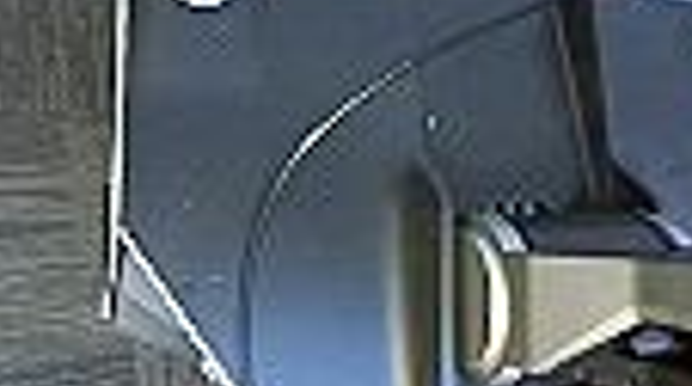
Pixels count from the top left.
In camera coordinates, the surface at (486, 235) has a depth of 37.2 centimeters.
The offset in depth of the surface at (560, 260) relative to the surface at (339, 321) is -9.1 centimeters.
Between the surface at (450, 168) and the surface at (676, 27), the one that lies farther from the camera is the surface at (676, 27).
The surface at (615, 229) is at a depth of 38.6 centimeters.
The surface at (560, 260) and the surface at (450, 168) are 18.2 centimeters apart.
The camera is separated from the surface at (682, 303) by 24.5 centimeters.
